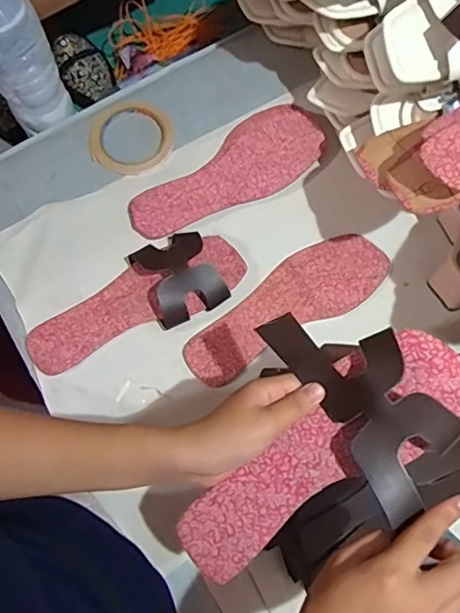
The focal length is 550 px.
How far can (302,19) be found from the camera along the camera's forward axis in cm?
65.0

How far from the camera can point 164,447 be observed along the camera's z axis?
1.259 ft

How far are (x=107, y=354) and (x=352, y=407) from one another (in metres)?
0.288

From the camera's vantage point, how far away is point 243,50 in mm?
721

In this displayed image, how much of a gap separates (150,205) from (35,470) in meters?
0.337

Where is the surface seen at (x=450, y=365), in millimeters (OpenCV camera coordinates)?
(155, 41, 389)

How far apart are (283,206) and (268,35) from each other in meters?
0.242

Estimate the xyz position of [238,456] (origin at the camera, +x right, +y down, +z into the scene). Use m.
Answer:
(0.006, 0.104, 0.382)

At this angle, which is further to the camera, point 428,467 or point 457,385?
point 428,467

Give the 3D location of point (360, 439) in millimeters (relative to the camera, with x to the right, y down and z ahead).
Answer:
(89, 91, 377)

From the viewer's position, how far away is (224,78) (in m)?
0.703

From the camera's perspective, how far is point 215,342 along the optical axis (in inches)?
22.85

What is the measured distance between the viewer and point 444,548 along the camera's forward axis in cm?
35.6

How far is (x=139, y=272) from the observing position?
1.986 ft

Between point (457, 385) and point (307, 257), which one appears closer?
point (457, 385)

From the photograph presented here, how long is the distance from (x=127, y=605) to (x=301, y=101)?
0.581 metres

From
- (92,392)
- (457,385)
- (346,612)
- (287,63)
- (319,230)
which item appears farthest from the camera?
(287,63)

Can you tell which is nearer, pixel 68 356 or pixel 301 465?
pixel 301 465

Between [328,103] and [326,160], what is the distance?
0.064 meters

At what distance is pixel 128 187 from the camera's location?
2.135 feet

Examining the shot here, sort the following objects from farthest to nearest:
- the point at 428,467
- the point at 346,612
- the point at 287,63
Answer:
the point at 287,63, the point at 428,467, the point at 346,612

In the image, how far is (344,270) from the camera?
60.6 cm

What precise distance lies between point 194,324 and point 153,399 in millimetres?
89
